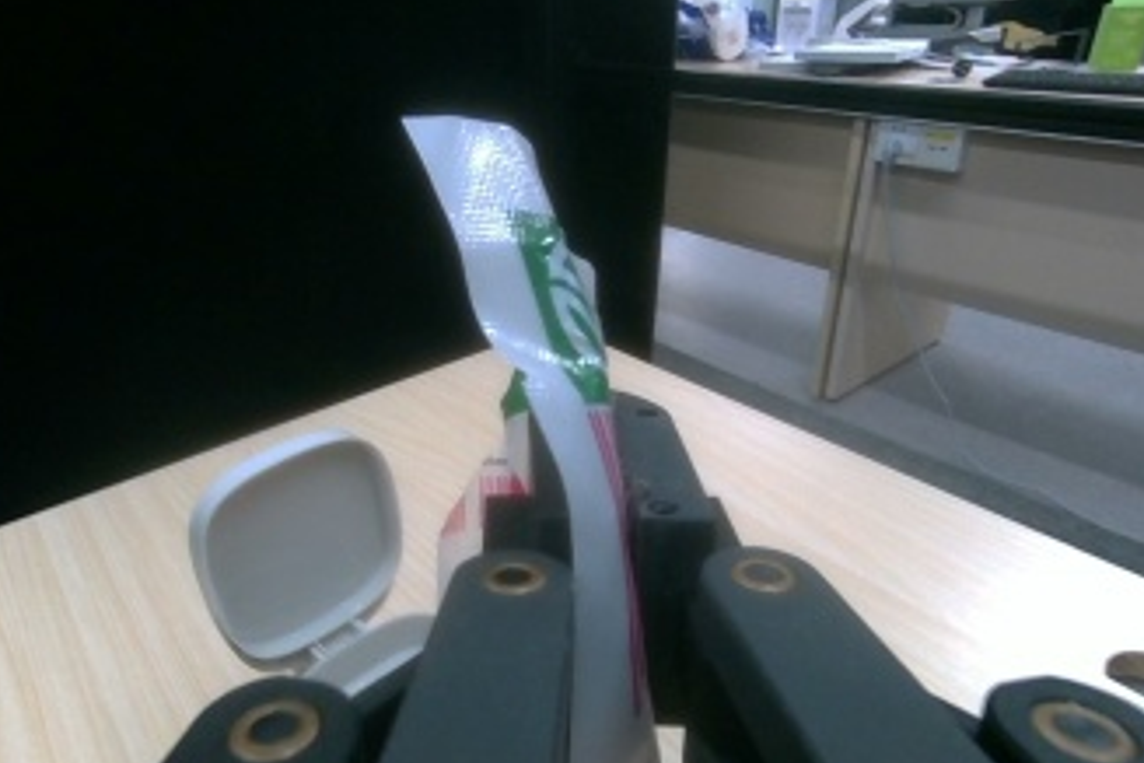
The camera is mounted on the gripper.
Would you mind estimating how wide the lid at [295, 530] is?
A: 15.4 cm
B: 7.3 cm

B: 7.3 cm

